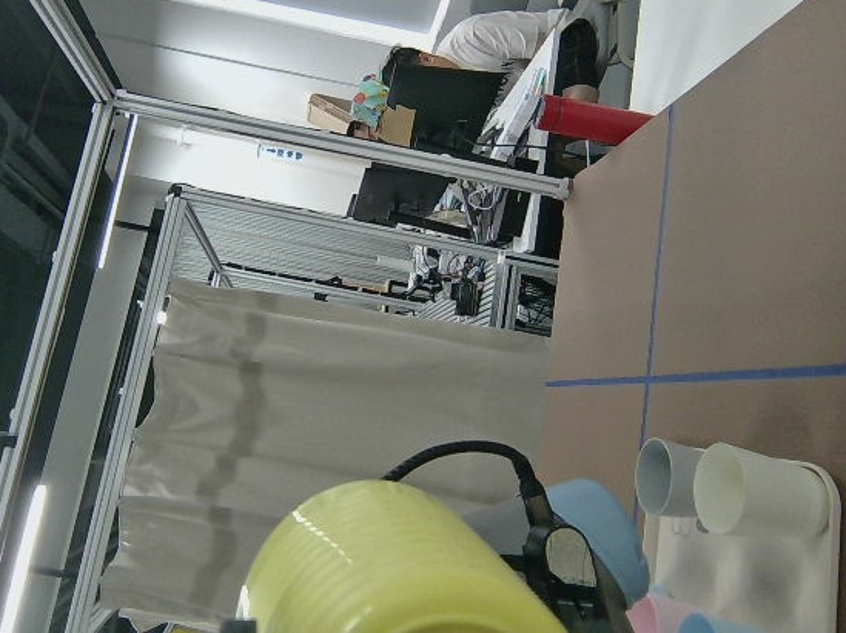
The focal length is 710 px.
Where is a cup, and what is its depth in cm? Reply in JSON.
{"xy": [751, 493], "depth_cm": 57.8}
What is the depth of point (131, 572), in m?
1.773
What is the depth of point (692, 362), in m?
0.851
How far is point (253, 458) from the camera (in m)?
1.834
